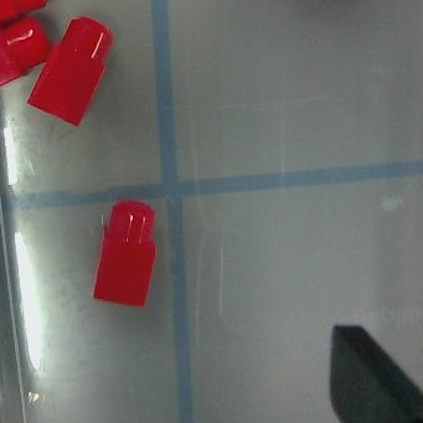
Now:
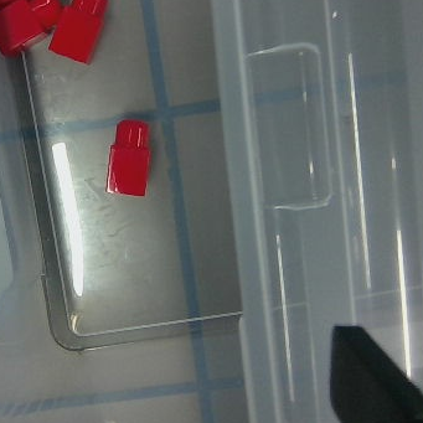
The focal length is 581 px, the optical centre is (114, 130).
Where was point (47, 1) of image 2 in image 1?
[29, 33]
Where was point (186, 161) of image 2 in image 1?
[195, 252]
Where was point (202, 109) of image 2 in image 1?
[222, 188]
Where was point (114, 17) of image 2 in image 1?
[118, 59]
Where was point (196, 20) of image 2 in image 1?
[227, 72]
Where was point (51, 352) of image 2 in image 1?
out of view
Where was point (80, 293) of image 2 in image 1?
[42, 412]
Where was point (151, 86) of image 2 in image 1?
[160, 153]
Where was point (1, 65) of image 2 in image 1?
out of view
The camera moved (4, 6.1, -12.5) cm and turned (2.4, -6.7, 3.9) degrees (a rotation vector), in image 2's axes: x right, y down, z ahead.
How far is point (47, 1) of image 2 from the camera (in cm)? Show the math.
Same point in image 1: (29, 33)
Lens distortion: small
With the camera's turn undone = (29, 33) rotated by (-2.4, 6.7, -3.9) degrees = (92, 62)
Disparity in y = 62 - 1 = 61 px
Pixels from centre = 62 - 130 = -68 px
Depth = (focal length * move down - pixels from centre * move ahead) / disparity = (581 * 6.1 - (-68) * (-12.5)) / 61 = (3544.1 - 850) / 61 = 2694.1 / 61 = 44.2 cm
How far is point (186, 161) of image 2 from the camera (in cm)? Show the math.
Same point in image 1: (195, 252)
Lens distortion: small
With the camera's turn undone = (195, 252) rotated by (-2.4, 6.7, -3.9) degrees = (276, 273)
Disparity in y = 273 - 161 = 112 px
Pixels from centre = 273 - 130 = 143 px
Depth = (focal length * move down - pixels from centre * move ahead) / disparity = (581 * 6.1 - 143 * (-12.5)) / 112 = (3544.1 - (-1787.5)) / 112 = 5331.6 / 112 = 47.6 cm
